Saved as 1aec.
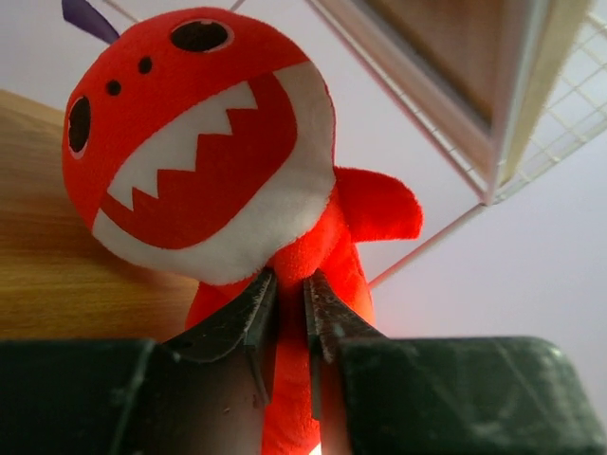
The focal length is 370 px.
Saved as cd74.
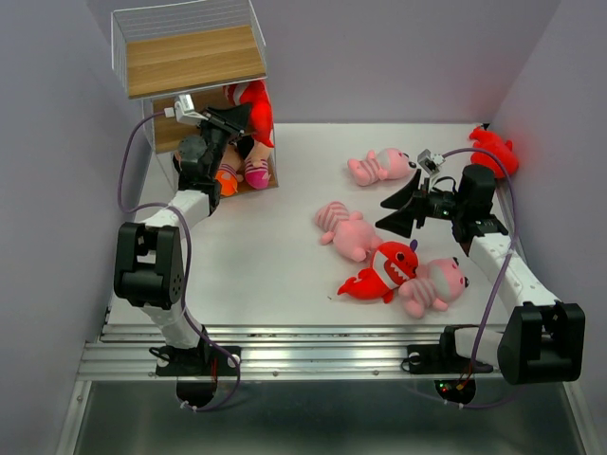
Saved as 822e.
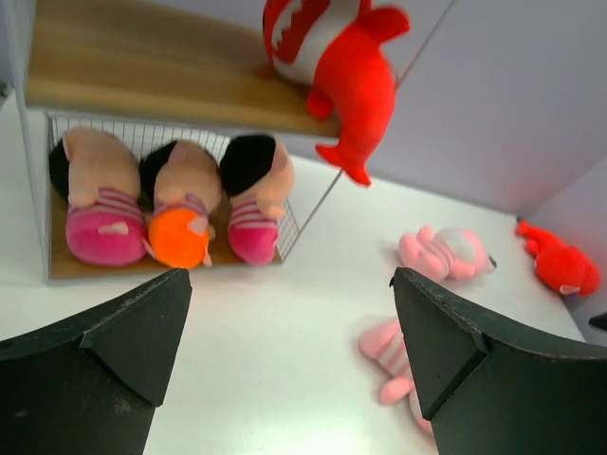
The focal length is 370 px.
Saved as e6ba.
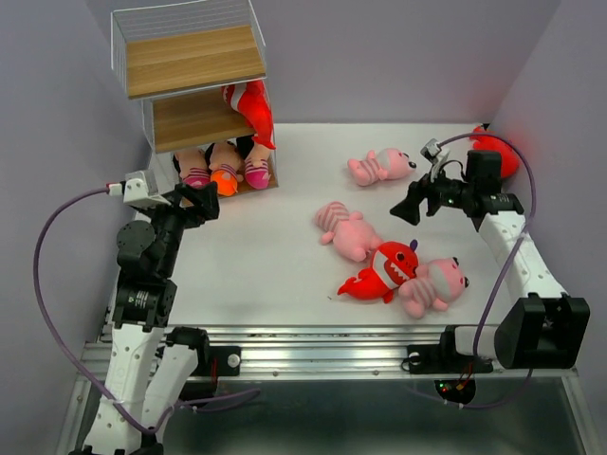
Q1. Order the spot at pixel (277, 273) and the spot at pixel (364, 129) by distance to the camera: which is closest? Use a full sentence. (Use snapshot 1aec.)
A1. Out of the spot at pixel (277, 273) and the spot at pixel (364, 129), closest to the camera is the spot at pixel (277, 273).

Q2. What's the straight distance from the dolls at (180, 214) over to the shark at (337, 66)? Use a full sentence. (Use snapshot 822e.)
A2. The shark at (337, 66) lies at a distance from the dolls at (180, 214) of about 230 mm.

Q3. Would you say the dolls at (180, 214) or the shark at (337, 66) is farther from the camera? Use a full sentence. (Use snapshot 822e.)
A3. For the dolls at (180, 214) versus the shark at (337, 66), the deeper object is the dolls.

